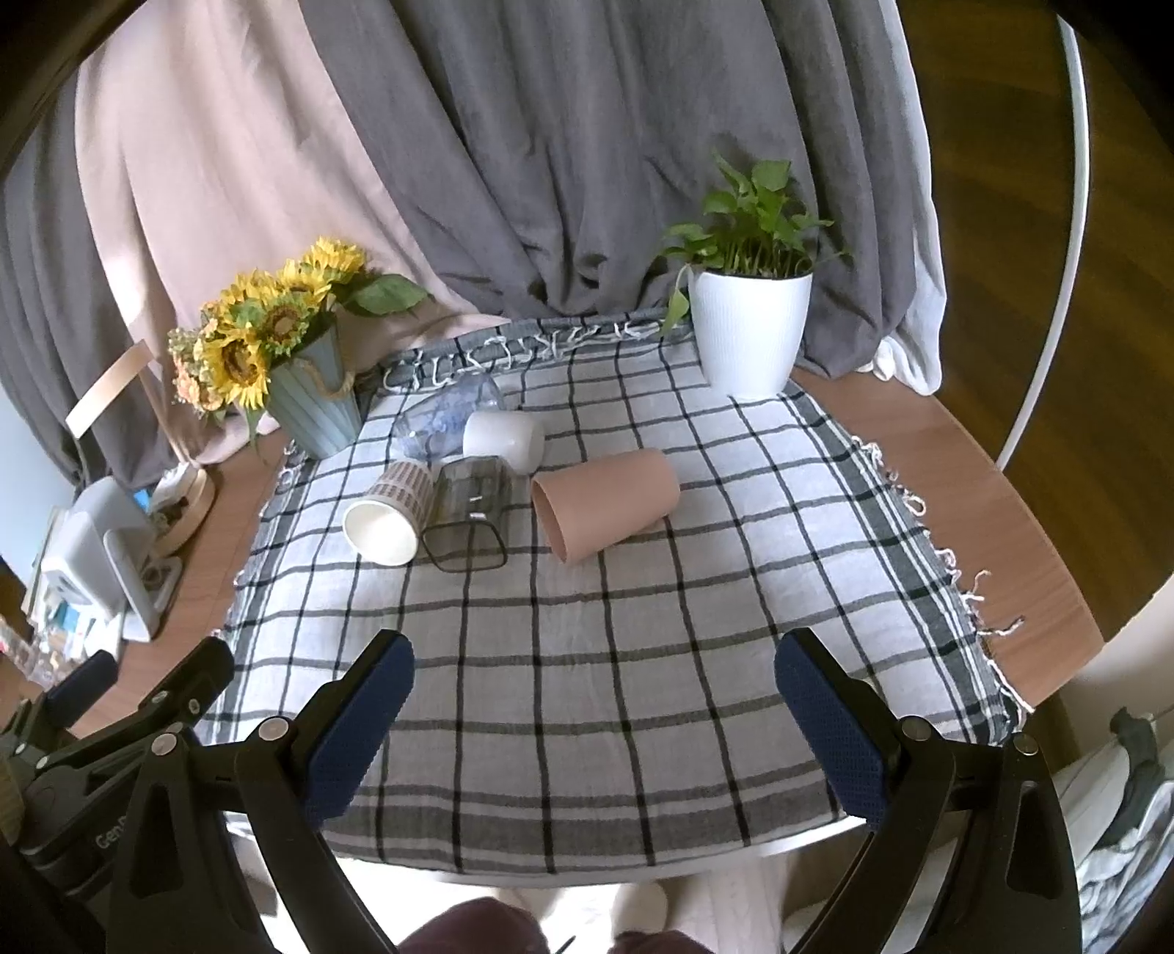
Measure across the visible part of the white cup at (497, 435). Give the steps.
Actual size ≈ 8.0 cm
Opposite edges: (465, 424), (543, 451)
Size in the image = √((543 − 465)² + (451 − 424)²) = 83 px
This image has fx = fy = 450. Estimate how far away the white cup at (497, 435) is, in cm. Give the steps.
Distance = focal length × actual size / size in the image = 450 × 8.0 / 83 = 43.4 cm
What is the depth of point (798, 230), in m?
0.400
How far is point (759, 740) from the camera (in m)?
0.250
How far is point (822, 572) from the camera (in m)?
0.327
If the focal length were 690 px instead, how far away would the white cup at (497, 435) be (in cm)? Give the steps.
Distance = focal length × actual size / size in the image = 690 × 8.0 / 83 = 66.5 cm
